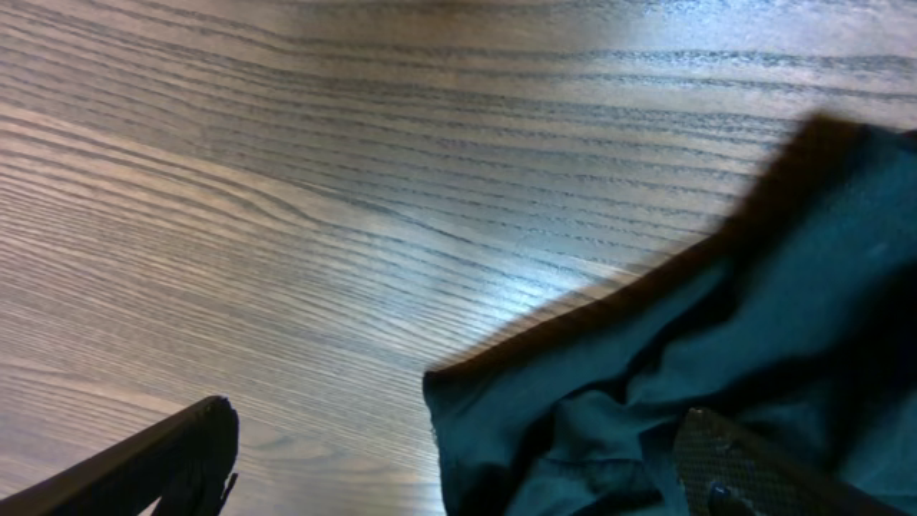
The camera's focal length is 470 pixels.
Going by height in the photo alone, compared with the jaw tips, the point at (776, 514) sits lower.
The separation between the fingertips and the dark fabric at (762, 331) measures 12.7 cm.
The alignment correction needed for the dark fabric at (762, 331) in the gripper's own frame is 10.7 cm to the right and 2.2 cm down.
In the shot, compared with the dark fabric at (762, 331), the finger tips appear lower.
